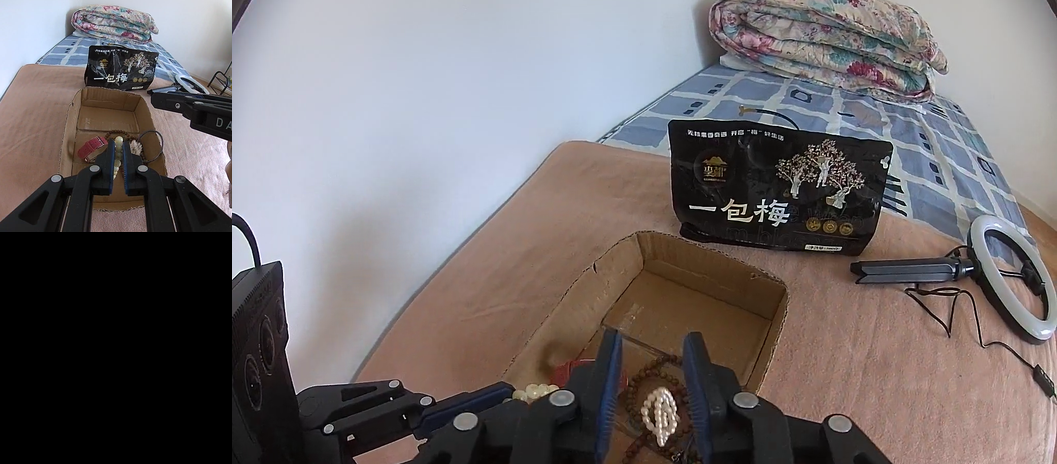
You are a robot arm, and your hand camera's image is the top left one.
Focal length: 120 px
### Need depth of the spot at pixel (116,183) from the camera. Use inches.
I'd estimate 8.4 in.

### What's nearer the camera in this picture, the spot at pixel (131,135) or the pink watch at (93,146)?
The pink watch at (93,146) is in front.

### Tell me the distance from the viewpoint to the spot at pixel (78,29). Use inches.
I'd estimate 30.9 in.

